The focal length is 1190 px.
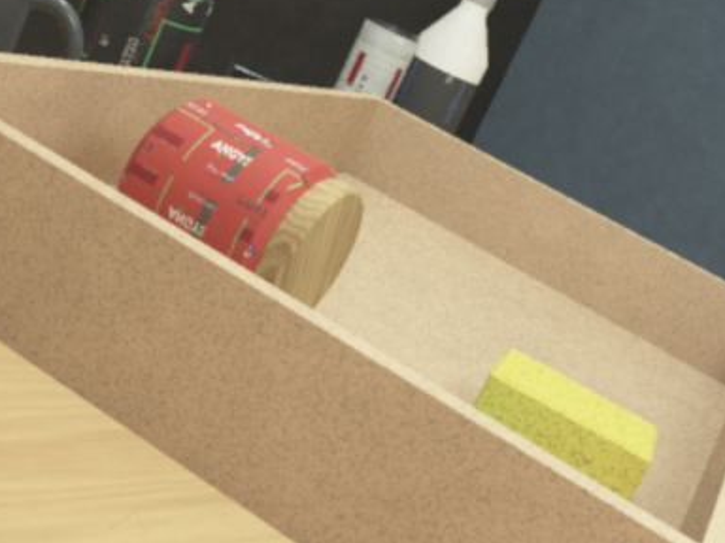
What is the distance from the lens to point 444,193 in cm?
101.6

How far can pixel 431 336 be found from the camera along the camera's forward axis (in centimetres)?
72.1

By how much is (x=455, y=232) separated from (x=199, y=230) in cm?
47.3

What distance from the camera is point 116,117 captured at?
0.680m

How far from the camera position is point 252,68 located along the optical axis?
964mm

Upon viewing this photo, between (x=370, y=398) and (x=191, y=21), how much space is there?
0.478 metres

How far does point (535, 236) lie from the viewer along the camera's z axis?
99.0 centimetres

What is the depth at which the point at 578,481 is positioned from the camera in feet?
1.297

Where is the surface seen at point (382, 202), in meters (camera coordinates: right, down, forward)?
(0.017, -0.058, 1.004)

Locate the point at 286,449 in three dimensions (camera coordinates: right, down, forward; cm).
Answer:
(-2.7, 6.4, 43.2)

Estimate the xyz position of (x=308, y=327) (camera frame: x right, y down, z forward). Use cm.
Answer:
(-1.9, 2.0, 42.4)

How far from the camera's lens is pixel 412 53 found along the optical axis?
42.39 inches

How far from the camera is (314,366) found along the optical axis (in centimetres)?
42.4

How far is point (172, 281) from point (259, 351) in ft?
0.141

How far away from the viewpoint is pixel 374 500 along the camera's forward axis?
42.1 cm
